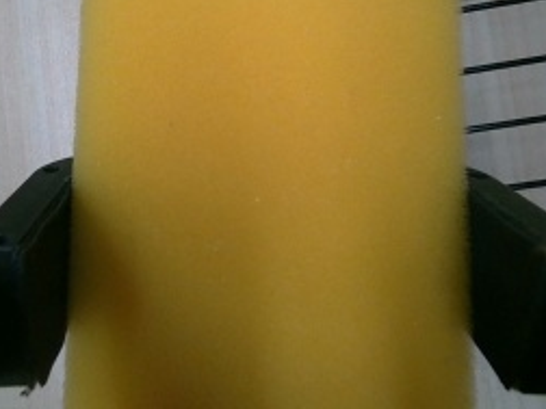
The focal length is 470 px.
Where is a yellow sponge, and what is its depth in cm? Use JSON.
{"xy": [269, 293], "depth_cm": 6.7}
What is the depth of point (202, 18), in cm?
7.0
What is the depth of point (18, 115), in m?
0.188
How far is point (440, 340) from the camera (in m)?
0.068
